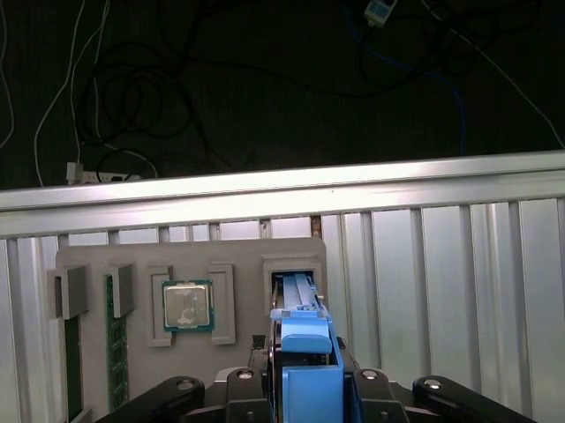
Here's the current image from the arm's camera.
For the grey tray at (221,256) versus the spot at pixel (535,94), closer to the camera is the grey tray at (221,256).
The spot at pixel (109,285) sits 24.5 cm from the camera.
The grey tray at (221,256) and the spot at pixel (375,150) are 94.9 cm apart.
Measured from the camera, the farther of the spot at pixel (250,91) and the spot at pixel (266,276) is the spot at pixel (250,91).
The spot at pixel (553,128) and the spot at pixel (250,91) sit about 99.4 cm from each other.
